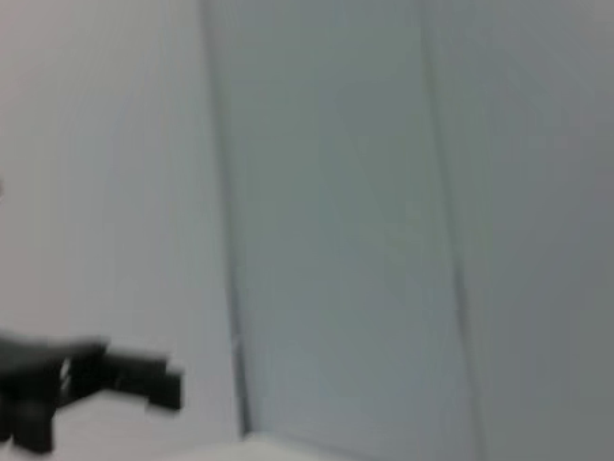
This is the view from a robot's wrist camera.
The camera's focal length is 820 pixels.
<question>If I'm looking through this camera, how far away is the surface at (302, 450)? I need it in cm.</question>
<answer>Roughly 94.8cm.</answer>
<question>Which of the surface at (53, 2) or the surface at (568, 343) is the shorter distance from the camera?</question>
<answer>The surface at (568, 343).</answer>
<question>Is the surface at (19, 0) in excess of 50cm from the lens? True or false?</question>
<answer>True.</answer>
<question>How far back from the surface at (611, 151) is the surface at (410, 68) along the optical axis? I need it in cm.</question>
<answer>Roughly 16.2cm.</answer>
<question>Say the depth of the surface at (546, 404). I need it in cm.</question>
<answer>Roughly 66.1cm.</answer>
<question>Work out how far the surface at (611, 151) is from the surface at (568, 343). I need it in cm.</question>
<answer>Roughly 15.3cm.</answer>
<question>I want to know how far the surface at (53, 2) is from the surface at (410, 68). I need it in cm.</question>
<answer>Roughly 43.8cm.</answer>
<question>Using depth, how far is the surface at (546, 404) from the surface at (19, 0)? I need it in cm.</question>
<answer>Roughly 68.8cm.</answer>
